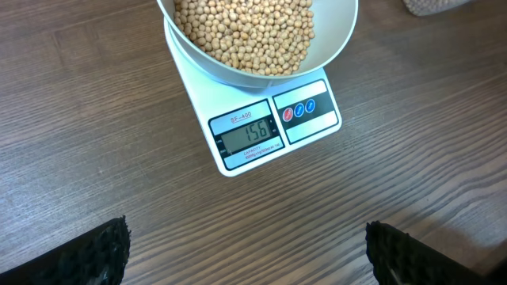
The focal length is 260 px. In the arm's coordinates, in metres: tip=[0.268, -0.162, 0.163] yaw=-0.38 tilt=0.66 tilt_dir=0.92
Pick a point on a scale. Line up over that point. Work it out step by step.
Scale: at (259, 122)
Where the gripper would land: (218, 205)
Offset right in the picture ≈ 0.038 m
Offset up in the picture ≈ 0.085 m
Picture right, in the arm's axes = (cos(yaw), sin(yaw)) = (cos(-0.38), sin(-0.38)) = (0.929, -0.371)
Picture up, in the arm's axes = (-sin(yaw), cos(yaw)) = (0.371, 0.929)
Move = offset right * picture right + offset up * picture up = 0.038 * (0.929, -0.371) + 0.085 * (0.371, 0.929) = (0.067, 0.065) m
Target = tip + move = (0.268, -0.162) + (0.067, 0.065) = (0.335, -0.097) m
Distance to move = sqrt(0.067^2 + 0.065^2) = 0.093 m
Lined up before moving (within 0.02 m)? 0.093 >= 0.02, so no
